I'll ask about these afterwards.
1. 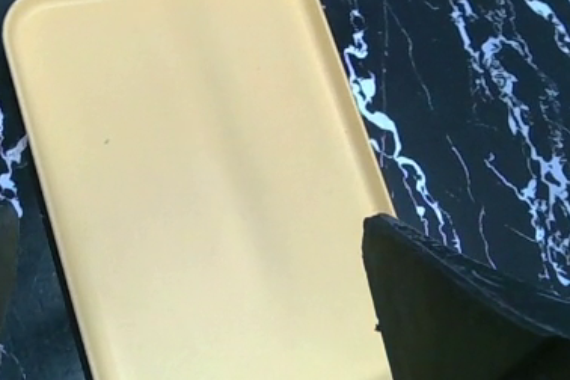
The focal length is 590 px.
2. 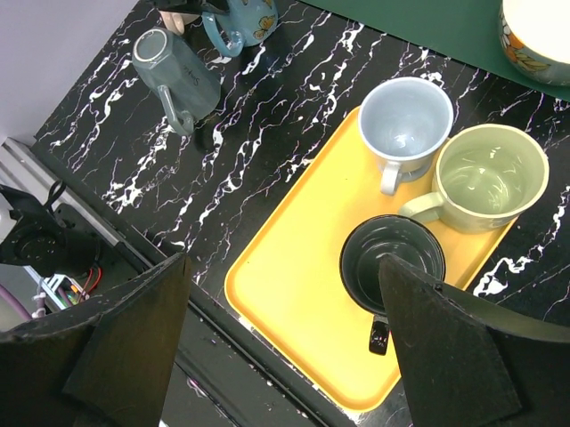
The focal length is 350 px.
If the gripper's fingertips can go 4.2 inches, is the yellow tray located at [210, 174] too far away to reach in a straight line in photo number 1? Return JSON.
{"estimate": true}
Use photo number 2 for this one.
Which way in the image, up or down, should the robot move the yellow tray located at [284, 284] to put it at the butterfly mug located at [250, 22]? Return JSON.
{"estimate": "up"}
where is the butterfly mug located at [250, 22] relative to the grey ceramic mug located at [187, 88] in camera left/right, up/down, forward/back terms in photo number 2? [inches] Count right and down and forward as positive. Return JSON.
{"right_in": 3.1, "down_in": -4.1, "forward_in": 1.2}
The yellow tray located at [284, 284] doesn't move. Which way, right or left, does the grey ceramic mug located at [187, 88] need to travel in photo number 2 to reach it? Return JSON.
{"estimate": "right"}
